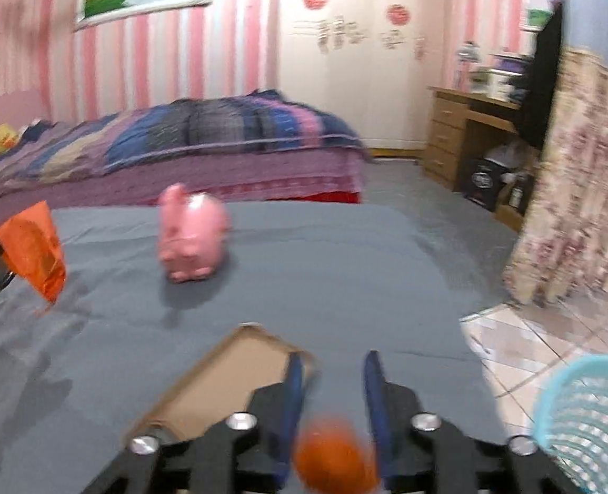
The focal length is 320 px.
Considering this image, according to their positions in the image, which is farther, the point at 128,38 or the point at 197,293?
the point at 128,38

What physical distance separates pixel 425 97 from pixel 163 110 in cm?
226.6

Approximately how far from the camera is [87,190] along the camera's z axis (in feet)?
3.30

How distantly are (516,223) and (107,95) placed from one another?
345.1 cm

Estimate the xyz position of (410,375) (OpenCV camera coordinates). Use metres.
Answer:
(0.081, 0.098, 0.226)

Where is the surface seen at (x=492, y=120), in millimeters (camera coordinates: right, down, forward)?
(1161, -828, 1685)

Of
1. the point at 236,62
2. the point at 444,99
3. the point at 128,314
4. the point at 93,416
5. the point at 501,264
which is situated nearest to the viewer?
the point at 93,416

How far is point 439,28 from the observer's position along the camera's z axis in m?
2.38

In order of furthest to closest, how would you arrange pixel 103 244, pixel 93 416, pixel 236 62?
pixel 236 62
pixel 103 244
pixel 93 416

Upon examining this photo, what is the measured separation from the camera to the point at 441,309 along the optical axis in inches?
11.43

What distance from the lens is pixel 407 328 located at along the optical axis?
27.1 cm

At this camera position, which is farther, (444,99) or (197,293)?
(444,99)

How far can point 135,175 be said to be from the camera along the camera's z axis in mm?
1053

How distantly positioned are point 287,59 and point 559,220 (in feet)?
7.26

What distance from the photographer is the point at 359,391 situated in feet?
0.70

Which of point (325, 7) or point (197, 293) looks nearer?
point (197, 293)

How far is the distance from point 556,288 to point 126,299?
1.35 meters

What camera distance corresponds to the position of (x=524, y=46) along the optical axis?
1.70 meters

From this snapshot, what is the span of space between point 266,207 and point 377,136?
257.0 centimetres

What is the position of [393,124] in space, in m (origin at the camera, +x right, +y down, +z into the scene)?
(0.794, -1.135, 2.748)

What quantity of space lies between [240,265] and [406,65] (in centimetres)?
289.3

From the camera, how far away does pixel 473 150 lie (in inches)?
79.37

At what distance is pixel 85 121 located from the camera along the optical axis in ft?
7.87
